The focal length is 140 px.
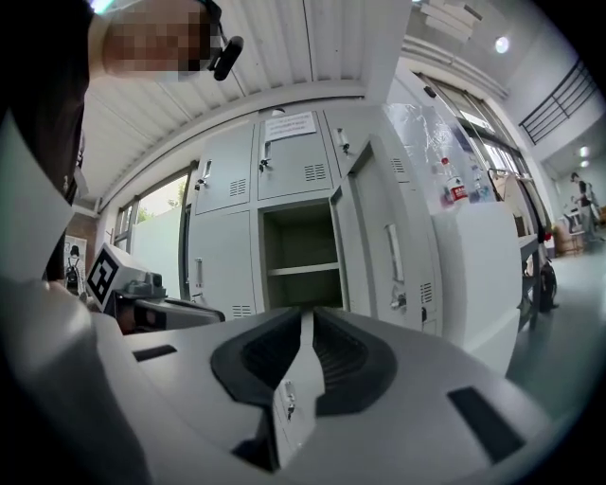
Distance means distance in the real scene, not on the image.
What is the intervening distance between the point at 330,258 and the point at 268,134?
27.87 inches

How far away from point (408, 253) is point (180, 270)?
1940mm

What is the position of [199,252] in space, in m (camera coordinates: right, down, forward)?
(-0.405, 0.048, 0.474)

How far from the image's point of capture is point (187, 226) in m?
1.443

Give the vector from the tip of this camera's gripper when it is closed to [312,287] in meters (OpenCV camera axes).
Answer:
(0.051, 0.219, 0.686)

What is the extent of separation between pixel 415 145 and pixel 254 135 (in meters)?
0.713

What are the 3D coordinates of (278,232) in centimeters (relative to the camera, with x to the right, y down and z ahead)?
(-14.2, -4.0, 76.5)

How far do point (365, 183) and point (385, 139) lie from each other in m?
0.403

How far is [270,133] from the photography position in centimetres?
53.2

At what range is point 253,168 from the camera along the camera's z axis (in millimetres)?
508

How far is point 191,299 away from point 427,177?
3.284 feet

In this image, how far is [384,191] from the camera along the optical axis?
21.2 cm

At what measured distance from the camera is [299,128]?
51.6 centimetres

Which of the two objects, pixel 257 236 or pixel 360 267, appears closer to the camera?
pixel 360 267

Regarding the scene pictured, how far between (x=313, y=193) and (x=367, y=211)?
0.230 metres

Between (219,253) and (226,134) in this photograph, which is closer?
(219,253)

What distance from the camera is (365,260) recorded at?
10.96 inches

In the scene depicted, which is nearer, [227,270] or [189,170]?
[227,270]

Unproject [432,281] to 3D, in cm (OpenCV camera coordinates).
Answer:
(40.9, 13.5, 36.2)

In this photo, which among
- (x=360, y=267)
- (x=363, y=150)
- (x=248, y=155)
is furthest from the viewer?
(x=248, y=155)

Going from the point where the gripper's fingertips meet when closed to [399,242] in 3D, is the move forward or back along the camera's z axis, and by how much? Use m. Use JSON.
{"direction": "forward", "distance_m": 0.076}

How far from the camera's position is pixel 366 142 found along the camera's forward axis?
211 mm

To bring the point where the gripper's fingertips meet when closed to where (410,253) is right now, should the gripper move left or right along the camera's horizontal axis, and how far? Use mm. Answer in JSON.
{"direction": "right", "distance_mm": 148}

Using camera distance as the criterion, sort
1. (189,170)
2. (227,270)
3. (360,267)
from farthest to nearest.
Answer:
(189,170) → (227,270) → (360,267)

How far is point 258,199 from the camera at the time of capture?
0.481m

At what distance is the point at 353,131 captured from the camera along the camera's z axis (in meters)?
0.482

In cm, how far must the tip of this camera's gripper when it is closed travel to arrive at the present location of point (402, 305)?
18.2
